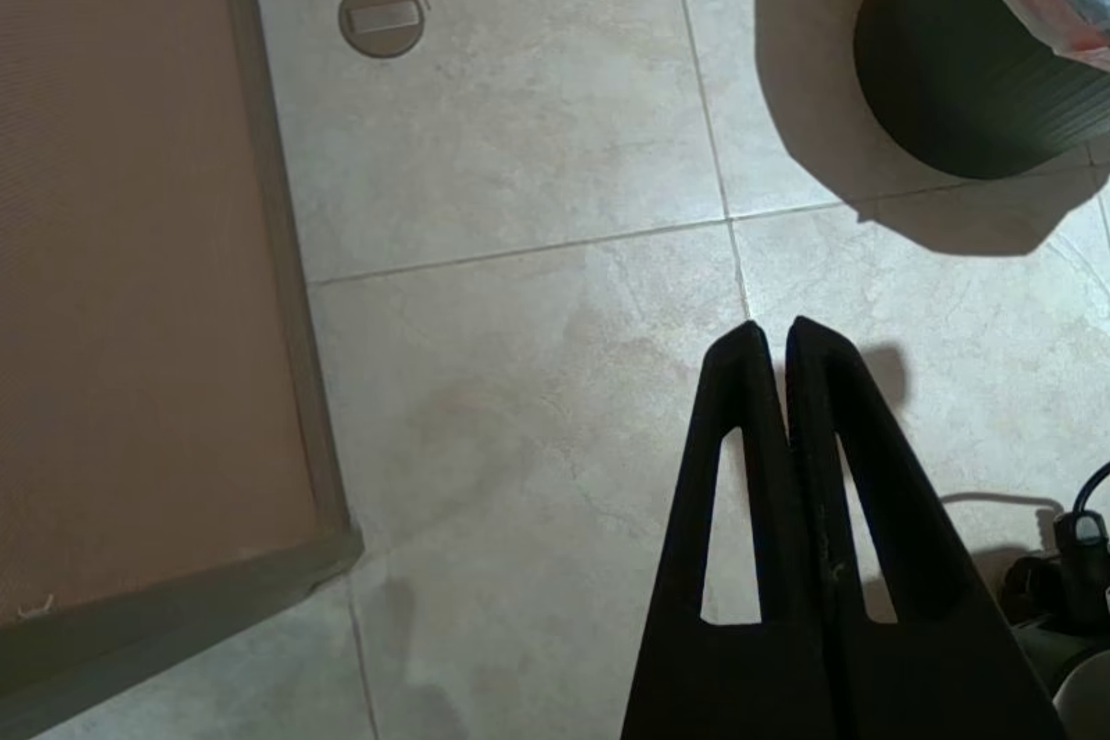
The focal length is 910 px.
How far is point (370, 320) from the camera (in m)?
0.639
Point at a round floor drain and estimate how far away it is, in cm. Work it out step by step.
Pixel: (378, 10)
Edges: (339, 18), (424, 18)
Size in pixels = 424 - 339 = 85 px
Real size ≈ 6.0 cm
Depth = focal length * real size / size in pixels = 910 * 6.0 / 85 = 64.2 cm
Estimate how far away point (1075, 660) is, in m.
0.426
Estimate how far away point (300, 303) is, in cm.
61.0
